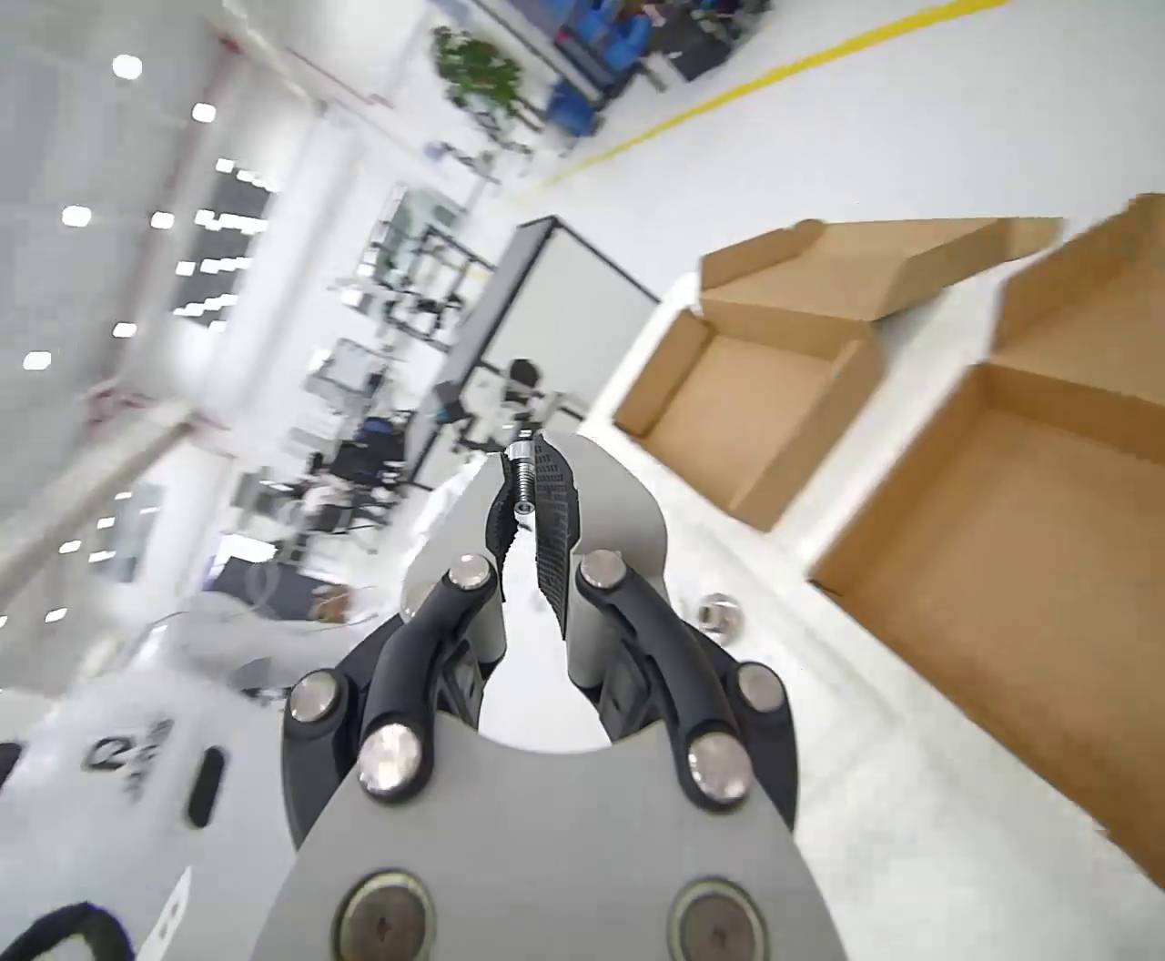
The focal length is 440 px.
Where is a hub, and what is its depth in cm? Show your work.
Pixel: (719, 612)
Edge pixels: (699, 602), (741, 631)
Apparent size = √((741 − 699)² + (631 − 602)²) = 51 px
Real size ≈ 5.3 cm
Depth = focal length × real size / apparent size = 440 × 5.3 / 51 = 45.7 cm
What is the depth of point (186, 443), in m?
5.373
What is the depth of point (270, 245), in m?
5.139
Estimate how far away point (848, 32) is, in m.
1.772
